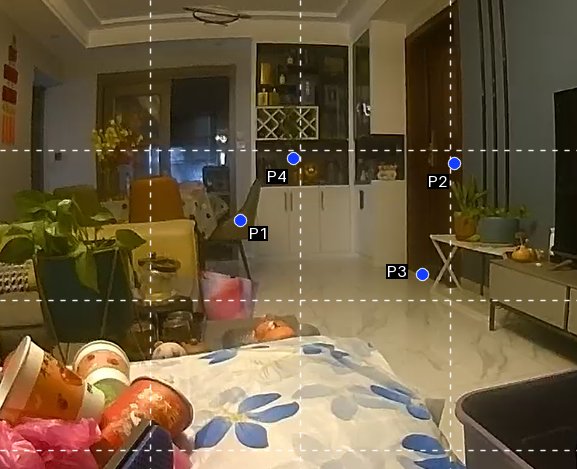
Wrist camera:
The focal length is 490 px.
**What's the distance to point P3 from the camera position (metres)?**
Around 4.21 m

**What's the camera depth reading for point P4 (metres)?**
Around 5.35 m

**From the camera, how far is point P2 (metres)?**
Around 3.81 m

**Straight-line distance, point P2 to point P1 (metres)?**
Around 1.77 m

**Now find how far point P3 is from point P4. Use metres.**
Around 1.98 m

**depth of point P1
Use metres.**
Around 3.91 m

